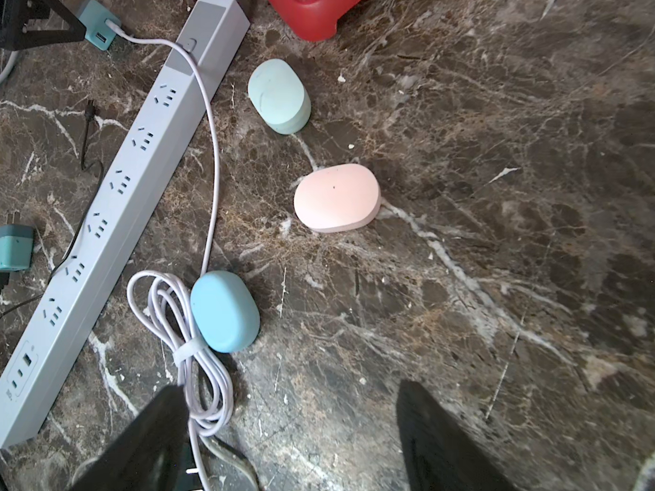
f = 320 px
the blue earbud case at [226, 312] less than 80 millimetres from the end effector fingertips no
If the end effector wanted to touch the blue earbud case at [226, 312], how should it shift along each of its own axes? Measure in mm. 47 millimetres to the left; 69 millimetres down; 112 millimetres forward
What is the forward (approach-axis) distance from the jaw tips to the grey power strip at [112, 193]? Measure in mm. 207 millimetres
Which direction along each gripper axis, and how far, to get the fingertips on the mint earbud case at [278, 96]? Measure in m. 0.011 metres to the left; 0.057 metres up; 0.201 metres forward
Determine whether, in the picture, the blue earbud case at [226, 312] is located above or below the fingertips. above
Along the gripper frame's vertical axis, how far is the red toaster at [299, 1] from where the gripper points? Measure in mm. 118 millimetres up
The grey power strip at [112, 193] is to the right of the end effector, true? no
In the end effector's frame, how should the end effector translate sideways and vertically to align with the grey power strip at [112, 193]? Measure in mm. 165 millimetres to the left; 23 millimetres down
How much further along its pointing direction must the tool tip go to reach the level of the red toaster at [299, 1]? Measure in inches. 8.7 inches
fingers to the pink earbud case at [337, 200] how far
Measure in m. 0.137 metres
